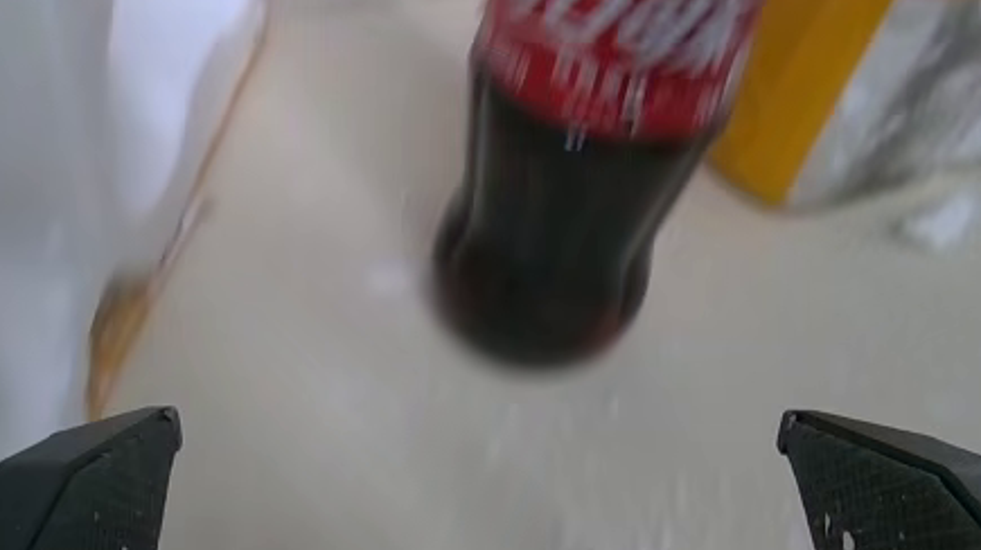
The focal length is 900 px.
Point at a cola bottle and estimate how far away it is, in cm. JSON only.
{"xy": [614, 39], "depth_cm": 15.9}
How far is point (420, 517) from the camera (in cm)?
20.6
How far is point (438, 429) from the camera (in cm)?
22.2
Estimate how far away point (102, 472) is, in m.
0.08
